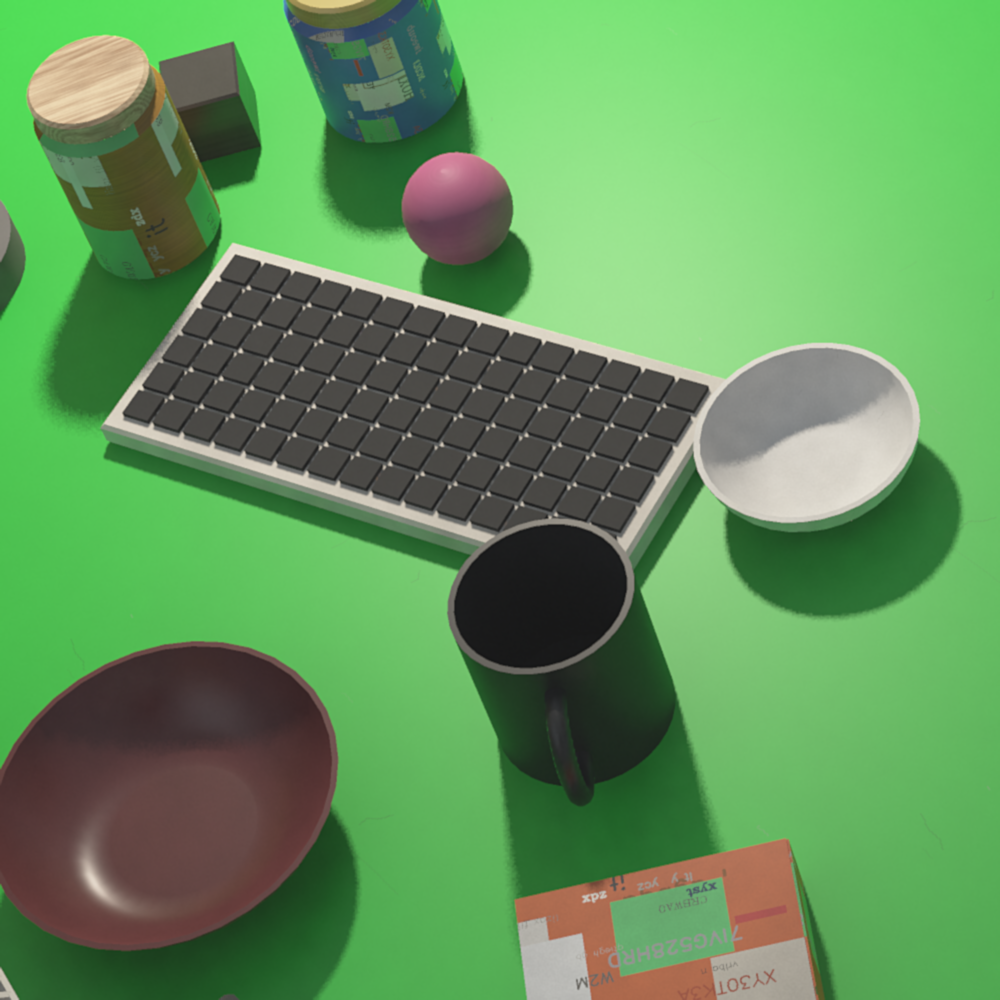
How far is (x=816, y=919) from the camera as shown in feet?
5.247

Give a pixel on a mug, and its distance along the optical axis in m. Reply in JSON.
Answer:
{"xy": [551, 620], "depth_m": 1.709}

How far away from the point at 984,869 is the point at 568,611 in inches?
9.30

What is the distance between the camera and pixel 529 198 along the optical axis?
1909 millimetres

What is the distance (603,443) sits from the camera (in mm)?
1772

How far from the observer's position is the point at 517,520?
1.756 meters

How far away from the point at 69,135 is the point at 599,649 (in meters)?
0.437

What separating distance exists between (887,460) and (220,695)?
33.2 centimetres

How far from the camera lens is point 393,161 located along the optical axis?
195.0 centimetres

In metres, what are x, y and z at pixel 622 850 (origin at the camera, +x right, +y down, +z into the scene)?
(0.055, 0.156, 1.646)

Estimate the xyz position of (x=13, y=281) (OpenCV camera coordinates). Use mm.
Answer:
(-258, -116, 1956)

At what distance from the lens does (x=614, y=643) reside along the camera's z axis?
1612 millimetres

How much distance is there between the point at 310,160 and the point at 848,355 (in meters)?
0.359

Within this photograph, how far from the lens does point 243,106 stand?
1.956 meters

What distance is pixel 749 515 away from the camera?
1.704 m

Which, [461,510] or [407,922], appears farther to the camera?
[461,510]

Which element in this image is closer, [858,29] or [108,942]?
[108,942]

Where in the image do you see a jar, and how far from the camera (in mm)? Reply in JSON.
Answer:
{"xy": [122, 157], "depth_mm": 1865}
